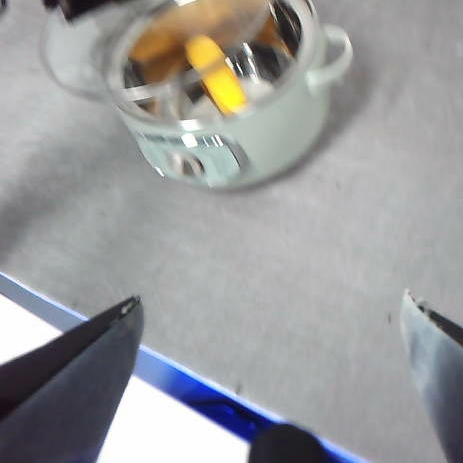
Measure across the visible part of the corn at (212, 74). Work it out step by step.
True span ≈ 4.0 cm
Edges: (202, 81), (231, 64)
Span in pixels = sqrt((231 - 202)^2 + (81 - 64)^2) = 34 px
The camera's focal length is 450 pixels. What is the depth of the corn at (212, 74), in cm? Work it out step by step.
Distance = focal length * true span / span in pixels = 450 * 4.0 / 34 = 52.9 cm
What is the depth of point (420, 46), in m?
0.595
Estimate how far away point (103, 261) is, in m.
0.530
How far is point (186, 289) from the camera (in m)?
0.496
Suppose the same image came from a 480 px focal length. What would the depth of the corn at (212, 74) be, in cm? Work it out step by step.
Distance = focal length * true span / span in pixels = 480 * 4.0 / 34 = 56.5 cm
